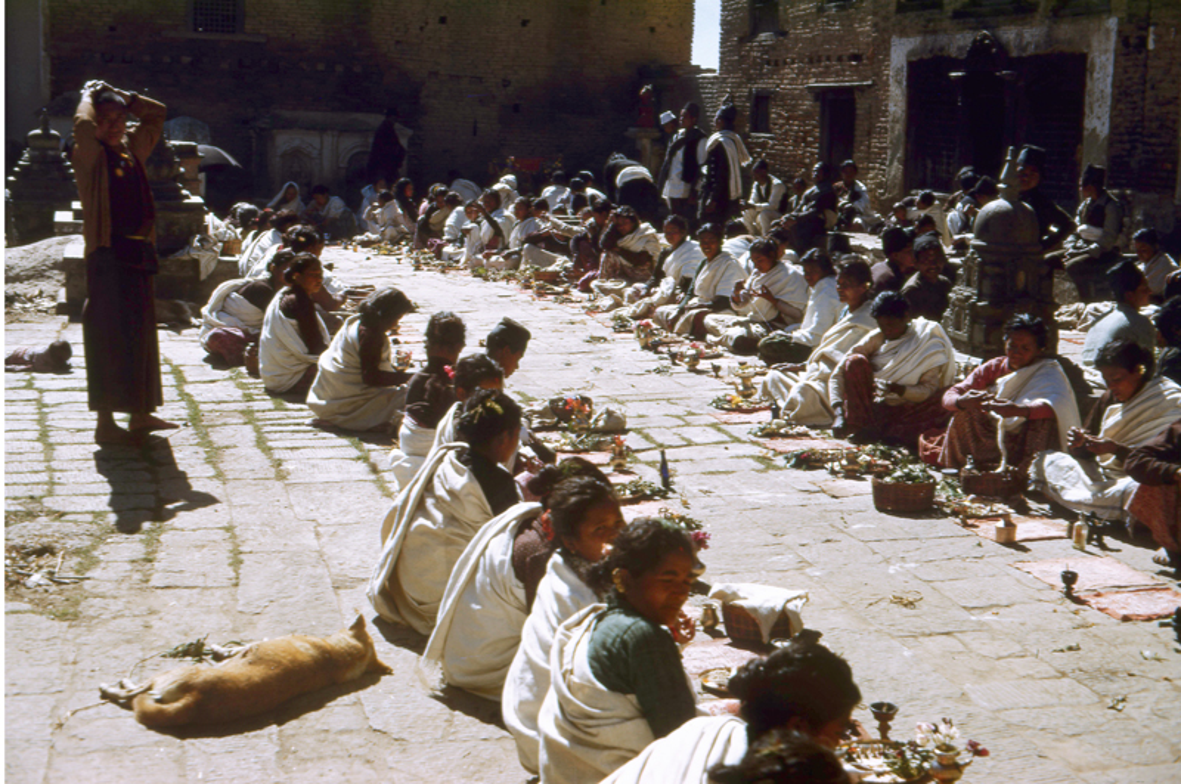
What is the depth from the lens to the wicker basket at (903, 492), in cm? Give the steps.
Opposite edges: (872, 493), (934, 498)
True size across the view: about 32.0 cm
Apparent size = sqrt((934 - 872)^2 + (498 - 493)^2) = 62 px
Focal length: about 1220 px
Depth = focal length * true size / apparent size = 1220 * 32.0 / 62 = 629.7 cm
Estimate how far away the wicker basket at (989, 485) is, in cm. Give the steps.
Opposite edges: (961, 486), (1024, 483)
True size across the view: about 33.0 cm
Apparent size = sqrt((1024 - 961)^2 + (486 - 483)^2) = 63 px
Depth = focal length * true size / apparent size = 1220 * 33.0 / 63 = 639.0 cm
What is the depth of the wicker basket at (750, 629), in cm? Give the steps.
Opposite edges: (723, 622), (791, 632)
True size across the view: about 26.3 cm
Apparent size = sqrt((791 - 723)^2 + (632 - 622)^2) = 69 px
Depth = focal length * true size / apparent size = 1220 * 26.3 / 69 = 465.0 cm
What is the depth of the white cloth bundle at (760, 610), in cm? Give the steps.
Opposite edges: (708, 596), (801, 609)
True size across the view: about 36.5 cm
Apparent size = sqrt((801 - 708)^2 + (609 - 596)^2) = 94 px
Depth = focal length * true size / apparent size = 1220 * 36.5 / 94 = 473.7 cm
